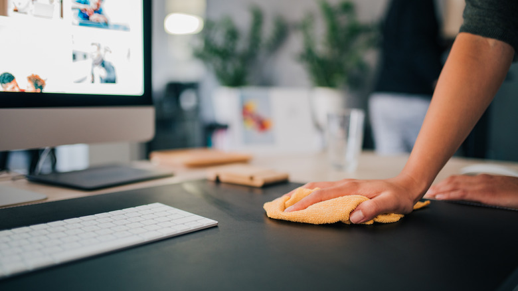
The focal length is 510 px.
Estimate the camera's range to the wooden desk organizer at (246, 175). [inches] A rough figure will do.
34
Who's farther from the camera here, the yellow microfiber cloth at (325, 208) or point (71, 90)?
point (71, 90)
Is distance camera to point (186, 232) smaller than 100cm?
yes
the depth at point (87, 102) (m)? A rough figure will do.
0.82
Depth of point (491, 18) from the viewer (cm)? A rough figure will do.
76
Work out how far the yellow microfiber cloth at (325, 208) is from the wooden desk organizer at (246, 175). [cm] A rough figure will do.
25
